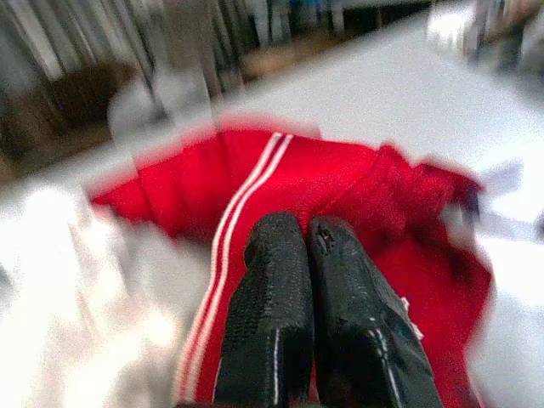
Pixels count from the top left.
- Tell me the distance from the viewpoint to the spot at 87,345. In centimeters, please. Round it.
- Around 20cm.
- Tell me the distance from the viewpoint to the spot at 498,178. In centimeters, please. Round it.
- Around 27cm.
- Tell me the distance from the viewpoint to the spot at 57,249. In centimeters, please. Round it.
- Around 27cm.
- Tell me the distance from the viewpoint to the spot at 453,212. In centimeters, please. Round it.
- Around 20cm.
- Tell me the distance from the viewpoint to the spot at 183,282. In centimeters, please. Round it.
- Around 27cm.
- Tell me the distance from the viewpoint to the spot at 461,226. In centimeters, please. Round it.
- Around 20cm.
